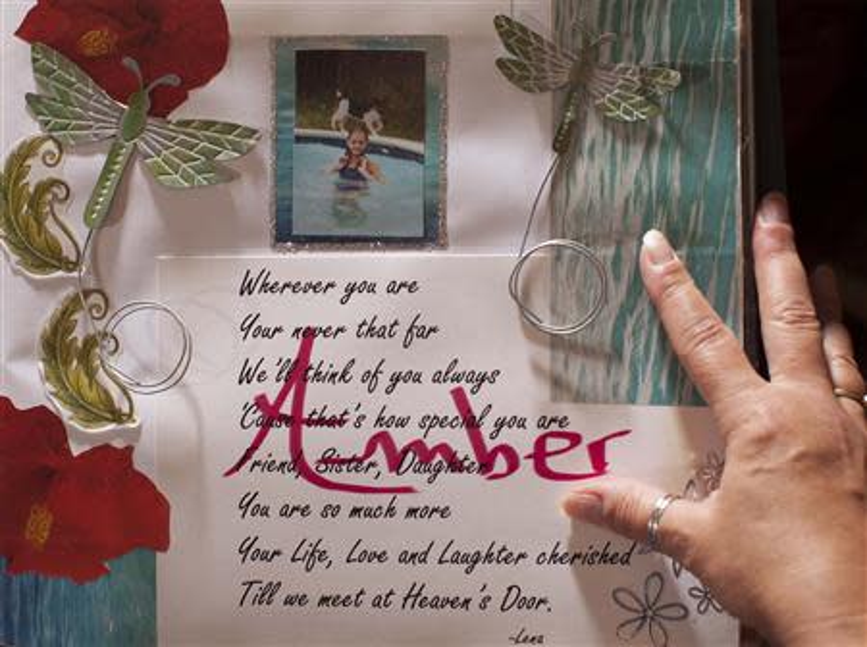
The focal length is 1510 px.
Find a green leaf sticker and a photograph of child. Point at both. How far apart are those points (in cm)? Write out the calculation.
Green leaf sticker: at (83, 366), depth ~ 61.8 cm
Photograph of child: at (359, 139), depth ~ 60.8 cm
Difference across the image ~ 14.6 cm
Depth difference = 61.8 - 60.8 = 1.0 cm
Total distance = sqrt(difference across the image**2 + depth difference**2) = sqrt(14.6**2 + 1.0**2) = 14.6 cm
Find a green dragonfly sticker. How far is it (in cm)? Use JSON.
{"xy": [130, 131], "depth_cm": 61.6}
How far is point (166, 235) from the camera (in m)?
0.62
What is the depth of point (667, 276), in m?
0.60
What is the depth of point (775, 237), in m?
0.60
